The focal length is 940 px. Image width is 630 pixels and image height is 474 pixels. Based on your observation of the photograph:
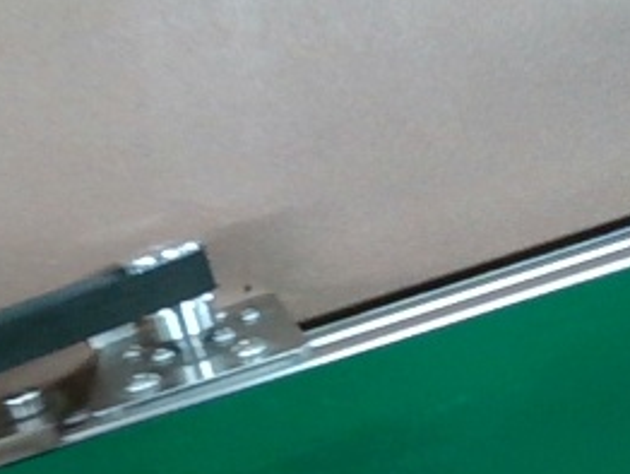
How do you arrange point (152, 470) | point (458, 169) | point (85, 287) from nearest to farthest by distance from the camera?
point (152, 470) → point (85, 287) → point (458, 169)

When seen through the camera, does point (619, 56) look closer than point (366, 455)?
No

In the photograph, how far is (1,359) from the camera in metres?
0.196

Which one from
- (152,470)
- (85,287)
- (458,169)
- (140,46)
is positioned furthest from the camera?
(458,169)

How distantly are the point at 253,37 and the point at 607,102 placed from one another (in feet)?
0.327

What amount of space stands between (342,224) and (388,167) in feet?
0.065

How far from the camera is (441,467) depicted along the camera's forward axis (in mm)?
199

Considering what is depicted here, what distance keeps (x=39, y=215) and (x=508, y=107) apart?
13.0 centimetres

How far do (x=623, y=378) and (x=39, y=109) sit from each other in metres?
0.155

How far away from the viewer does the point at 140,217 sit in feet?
0.817

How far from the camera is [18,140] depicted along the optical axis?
0.789 ft

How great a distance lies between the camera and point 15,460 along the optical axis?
0.183 metres

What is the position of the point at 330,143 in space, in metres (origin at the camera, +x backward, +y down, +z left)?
(-0.257, -0.024, -0.004)

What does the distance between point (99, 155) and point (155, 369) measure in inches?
2.62

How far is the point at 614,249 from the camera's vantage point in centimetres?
20.9

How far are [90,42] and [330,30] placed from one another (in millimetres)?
62

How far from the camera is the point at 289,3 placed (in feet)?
0.820

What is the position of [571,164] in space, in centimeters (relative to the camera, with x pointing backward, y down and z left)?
(-27.1, -1.9, -7.1)

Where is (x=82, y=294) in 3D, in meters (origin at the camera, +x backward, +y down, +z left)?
(-0.208, 0.013, 0.053)

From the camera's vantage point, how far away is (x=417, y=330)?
0.195 m

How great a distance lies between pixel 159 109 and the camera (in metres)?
0.247

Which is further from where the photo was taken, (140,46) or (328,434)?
(140,46)

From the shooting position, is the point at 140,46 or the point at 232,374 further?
the point at 140,46
